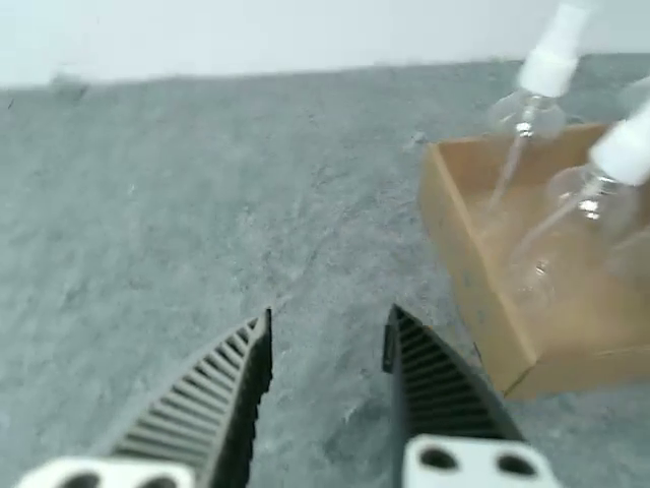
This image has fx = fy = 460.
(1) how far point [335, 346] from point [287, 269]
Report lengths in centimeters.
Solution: 6.7 cm
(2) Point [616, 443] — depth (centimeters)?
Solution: 23.7 cm
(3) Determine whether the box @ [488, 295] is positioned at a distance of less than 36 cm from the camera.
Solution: Yep
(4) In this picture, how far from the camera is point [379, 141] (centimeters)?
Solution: 39.2 cm
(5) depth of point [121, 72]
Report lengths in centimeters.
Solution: 45.9 cm
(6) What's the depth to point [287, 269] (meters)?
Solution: 0.313 m
